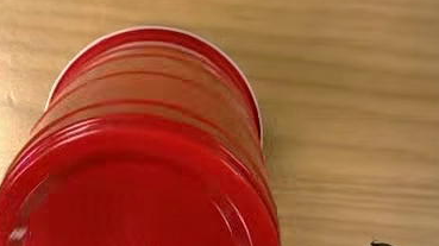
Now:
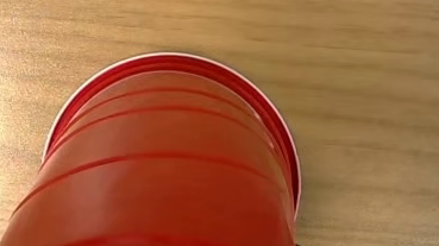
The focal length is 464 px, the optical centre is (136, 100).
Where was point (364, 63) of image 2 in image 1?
[329, 39]
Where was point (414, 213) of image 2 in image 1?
[374, 166]
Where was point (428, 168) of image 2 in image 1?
[384, 127]
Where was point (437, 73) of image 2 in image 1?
[387, 47]
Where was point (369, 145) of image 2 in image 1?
[335, 107]
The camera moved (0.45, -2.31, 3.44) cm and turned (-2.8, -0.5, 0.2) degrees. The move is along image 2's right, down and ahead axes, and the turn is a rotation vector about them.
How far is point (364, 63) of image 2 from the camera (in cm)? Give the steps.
Same point in image 1: (329, 39)
Lens distortion: small
Without the rotation = (329, 39) rotated by (2.8, 0.5, -0.2) degrees = (335, 15)
Disparity in y = 15 - 63 = -48 px
Pixels from centre = 15 - 100 = -85 px
Depth = (focal length × move down - pixels from centre × move ahead) / disparity = (464 × (-2.31) - (-85) × 3.44) / (-48) = (-1071.84 - (-292.4)) / (-48) = -779.44 / (-48) = 16.2 cm
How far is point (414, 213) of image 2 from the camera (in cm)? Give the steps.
Same point in image 1: (374, 166)
Lens distortion: too large to triangulate
Depth ≈ 16.9 cm
